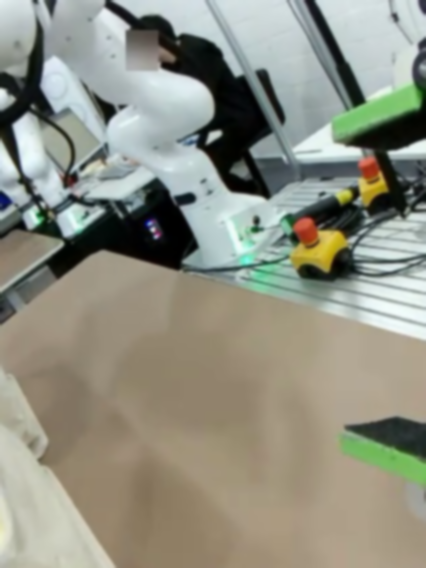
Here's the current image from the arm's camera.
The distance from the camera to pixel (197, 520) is 0.37 m.
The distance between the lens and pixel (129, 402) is 0.56 m.
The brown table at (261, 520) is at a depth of 0.34 m.
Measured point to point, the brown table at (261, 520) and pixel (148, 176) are 2.05 m apart.
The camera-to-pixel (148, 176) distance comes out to 2.25 m.
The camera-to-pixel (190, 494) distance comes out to 0.39 m.
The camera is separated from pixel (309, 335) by 0.50 m.
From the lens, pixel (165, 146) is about 0.98 m away.
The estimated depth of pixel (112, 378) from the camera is 0.62 m.
